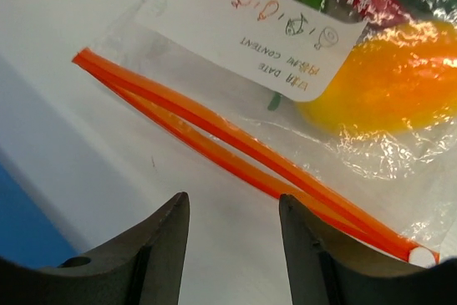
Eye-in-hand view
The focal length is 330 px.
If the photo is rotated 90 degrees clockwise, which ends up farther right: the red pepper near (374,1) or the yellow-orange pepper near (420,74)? the red pepper
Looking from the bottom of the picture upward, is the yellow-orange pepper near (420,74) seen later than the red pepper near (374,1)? no
